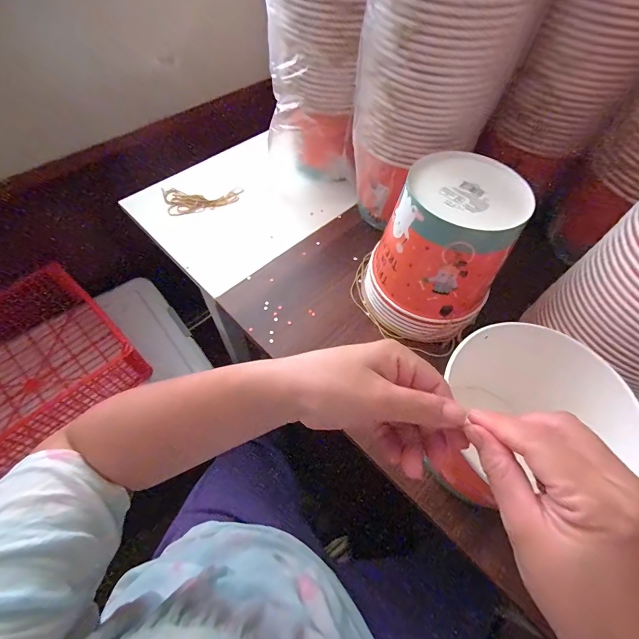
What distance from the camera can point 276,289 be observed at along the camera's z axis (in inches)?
19.47

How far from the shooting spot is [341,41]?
43.7cm

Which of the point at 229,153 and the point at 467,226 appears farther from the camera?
the point at 229,153

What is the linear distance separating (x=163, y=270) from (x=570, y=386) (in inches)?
42.33

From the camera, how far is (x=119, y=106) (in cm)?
84.0

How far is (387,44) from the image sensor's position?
351 millimetres

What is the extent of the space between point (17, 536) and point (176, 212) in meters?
0.50

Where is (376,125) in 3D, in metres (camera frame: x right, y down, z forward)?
(0.072, -0.244, 0.422)

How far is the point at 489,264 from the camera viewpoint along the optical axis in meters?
0.35

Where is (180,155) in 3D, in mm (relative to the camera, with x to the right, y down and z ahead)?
(-355, -418, 854)

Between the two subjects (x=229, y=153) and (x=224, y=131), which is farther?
(x=224, y=131)

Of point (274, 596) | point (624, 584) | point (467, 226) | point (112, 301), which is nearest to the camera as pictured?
point (624, 584)

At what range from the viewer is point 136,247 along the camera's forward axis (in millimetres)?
959

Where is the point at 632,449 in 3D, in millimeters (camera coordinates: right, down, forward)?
(246, 102, 263)

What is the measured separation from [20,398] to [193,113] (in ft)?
2.71

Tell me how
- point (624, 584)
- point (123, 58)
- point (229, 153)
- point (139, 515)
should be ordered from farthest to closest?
point (123, 58) > point (229, 153) > point (139, 515) > point (624, 584)

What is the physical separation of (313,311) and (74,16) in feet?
2.32

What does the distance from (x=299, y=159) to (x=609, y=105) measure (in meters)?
0.41

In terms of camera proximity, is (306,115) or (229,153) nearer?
(306,115)

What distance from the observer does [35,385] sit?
831 mm

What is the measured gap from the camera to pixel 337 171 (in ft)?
1.98

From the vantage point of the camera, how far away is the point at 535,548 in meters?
0.17

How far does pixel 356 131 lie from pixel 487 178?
18.4 centimetres
